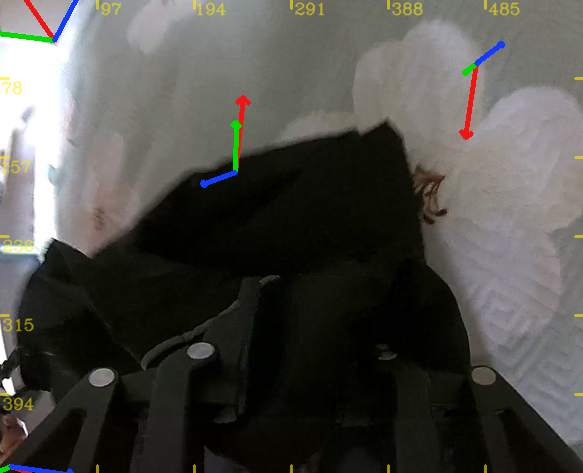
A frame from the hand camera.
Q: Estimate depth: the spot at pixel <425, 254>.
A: 0.162 m
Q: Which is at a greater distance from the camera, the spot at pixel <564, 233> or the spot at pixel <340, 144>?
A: the spot at pixel <340, 144>
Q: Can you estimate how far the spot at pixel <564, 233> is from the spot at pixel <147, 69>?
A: 0.437 m
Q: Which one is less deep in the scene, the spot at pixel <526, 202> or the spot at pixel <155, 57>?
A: the spot at pixel <526, 202>
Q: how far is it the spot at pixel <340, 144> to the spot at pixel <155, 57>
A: 0.303 m
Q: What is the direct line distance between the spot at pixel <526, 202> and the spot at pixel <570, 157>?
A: 0.035 m
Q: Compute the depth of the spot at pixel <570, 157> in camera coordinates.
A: 0.116 m
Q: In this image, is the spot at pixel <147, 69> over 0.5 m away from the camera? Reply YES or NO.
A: NO
